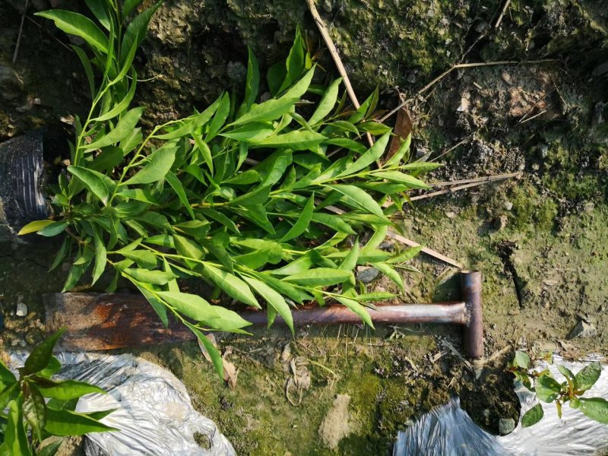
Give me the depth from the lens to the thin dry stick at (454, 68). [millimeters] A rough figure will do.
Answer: About 801 millimeters from the camera.
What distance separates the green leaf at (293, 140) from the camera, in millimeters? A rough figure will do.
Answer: It's about 720 millimeters away.
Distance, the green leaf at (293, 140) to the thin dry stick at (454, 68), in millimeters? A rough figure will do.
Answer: Straight line: 248 millimeters.
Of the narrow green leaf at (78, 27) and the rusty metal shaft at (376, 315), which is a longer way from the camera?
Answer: The rusty metal shaft is further away.
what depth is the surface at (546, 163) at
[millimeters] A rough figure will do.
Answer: It's 855 millimeters away.
